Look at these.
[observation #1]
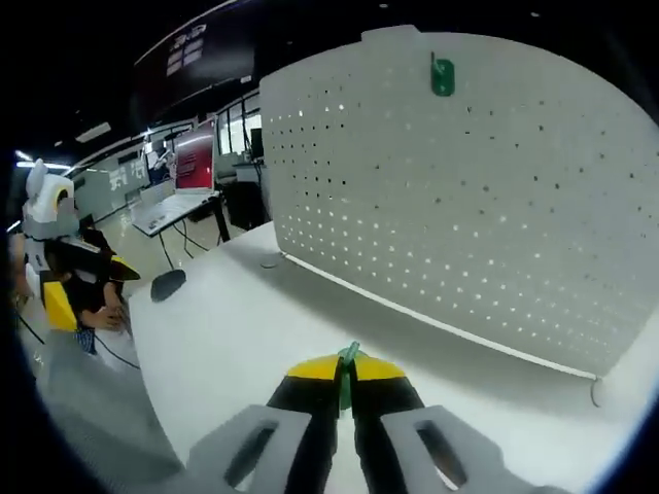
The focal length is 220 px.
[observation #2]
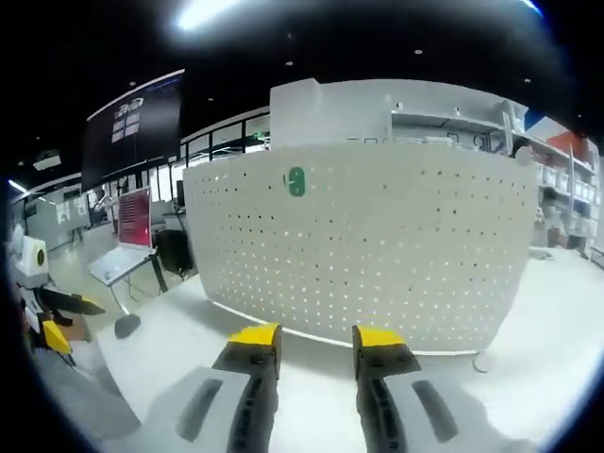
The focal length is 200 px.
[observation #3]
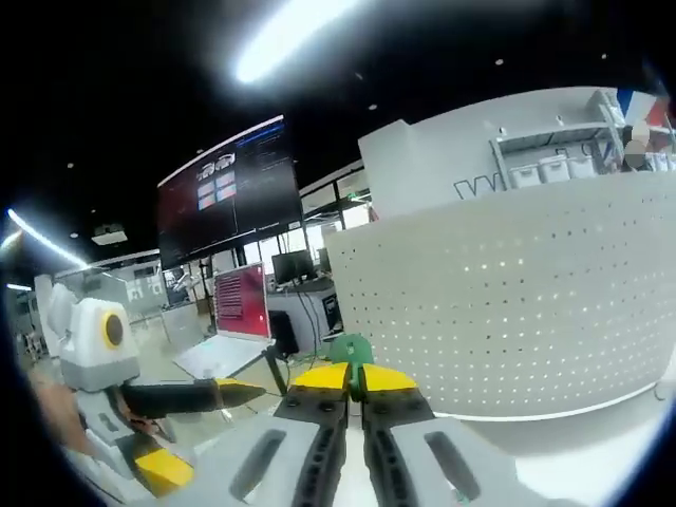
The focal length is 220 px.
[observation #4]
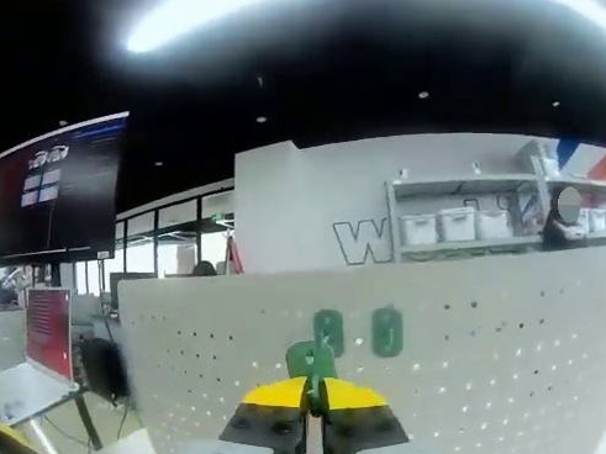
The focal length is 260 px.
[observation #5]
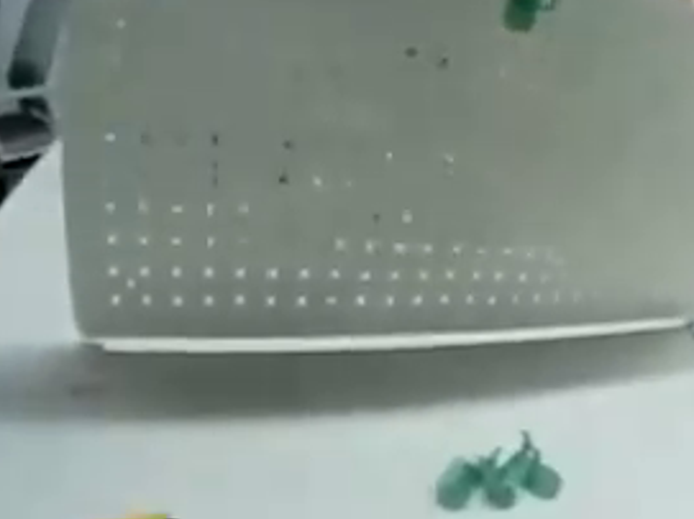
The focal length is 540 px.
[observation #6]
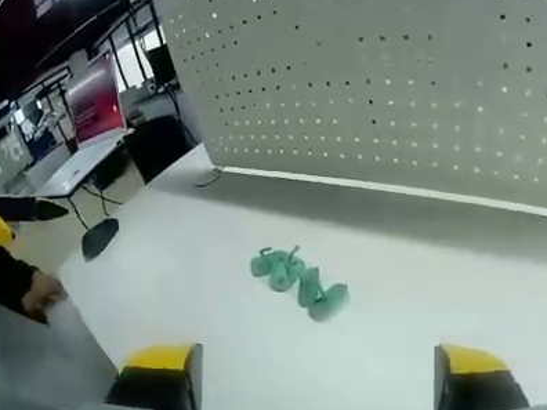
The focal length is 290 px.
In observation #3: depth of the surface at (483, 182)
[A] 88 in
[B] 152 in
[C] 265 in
[A]
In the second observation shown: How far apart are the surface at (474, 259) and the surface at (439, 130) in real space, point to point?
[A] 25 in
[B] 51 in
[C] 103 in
[C]
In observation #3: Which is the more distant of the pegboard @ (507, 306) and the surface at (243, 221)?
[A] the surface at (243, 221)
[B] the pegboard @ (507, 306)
[A]
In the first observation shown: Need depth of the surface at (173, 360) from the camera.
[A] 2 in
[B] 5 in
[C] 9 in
[C]
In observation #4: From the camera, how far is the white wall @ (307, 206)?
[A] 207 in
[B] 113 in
[B]
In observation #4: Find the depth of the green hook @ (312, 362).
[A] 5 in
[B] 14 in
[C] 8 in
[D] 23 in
[A]
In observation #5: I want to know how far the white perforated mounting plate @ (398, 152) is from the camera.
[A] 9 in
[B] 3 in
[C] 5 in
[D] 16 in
[D]
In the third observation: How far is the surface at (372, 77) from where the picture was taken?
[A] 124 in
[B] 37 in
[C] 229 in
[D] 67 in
[D]
